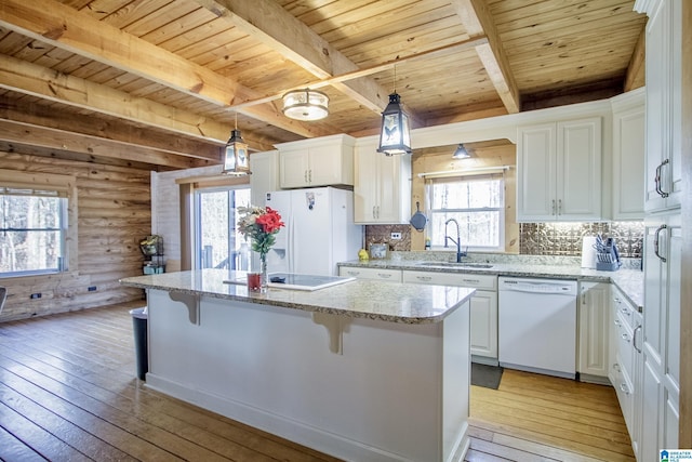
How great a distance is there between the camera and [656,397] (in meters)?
1.43

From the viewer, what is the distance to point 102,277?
621cm

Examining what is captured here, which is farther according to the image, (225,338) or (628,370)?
(225,338)

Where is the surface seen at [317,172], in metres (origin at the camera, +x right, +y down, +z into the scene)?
(-0.34, -0.70, 4.37)

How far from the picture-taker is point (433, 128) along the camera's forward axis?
3.92 m

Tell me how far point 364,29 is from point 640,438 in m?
2.74

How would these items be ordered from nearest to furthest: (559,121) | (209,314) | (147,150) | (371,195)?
1. (209,314)
2. (559,121)
3. (371,195)
4. (147,150)

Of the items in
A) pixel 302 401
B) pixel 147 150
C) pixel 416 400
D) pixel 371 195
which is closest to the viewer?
pixel 416 400

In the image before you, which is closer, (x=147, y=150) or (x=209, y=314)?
(x=209, y=314)

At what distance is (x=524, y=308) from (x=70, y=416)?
11.7 feet

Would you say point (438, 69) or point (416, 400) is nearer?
point (416, 400)

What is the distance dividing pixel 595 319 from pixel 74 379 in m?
4.38

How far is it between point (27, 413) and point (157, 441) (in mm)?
1121

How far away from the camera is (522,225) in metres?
3.74

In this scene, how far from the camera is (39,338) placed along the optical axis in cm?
434

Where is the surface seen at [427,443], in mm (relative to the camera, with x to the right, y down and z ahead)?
(414, 1075, 1857)

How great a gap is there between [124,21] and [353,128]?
115 inches

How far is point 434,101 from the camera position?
12.4 ft

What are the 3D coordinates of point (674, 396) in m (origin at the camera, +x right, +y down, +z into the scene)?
(1.08, 0.54, 1.21)

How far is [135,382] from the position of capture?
10.2 feet

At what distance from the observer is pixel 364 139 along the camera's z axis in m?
4.30

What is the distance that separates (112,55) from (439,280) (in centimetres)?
312

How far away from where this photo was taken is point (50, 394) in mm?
2863
